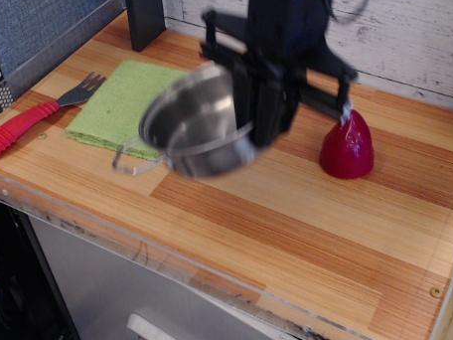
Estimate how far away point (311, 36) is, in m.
0.341
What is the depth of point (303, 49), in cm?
33.0
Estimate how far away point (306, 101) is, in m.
0.337
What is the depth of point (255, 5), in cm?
31.8
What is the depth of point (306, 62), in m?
0.319
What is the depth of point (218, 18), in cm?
35.1
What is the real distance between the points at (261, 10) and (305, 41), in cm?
3.4
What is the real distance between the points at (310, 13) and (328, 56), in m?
0.025
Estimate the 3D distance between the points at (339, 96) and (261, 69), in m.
0.049
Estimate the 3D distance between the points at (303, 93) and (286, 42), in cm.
3.2
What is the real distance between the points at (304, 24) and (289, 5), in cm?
2.3
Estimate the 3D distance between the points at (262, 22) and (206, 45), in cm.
5.3
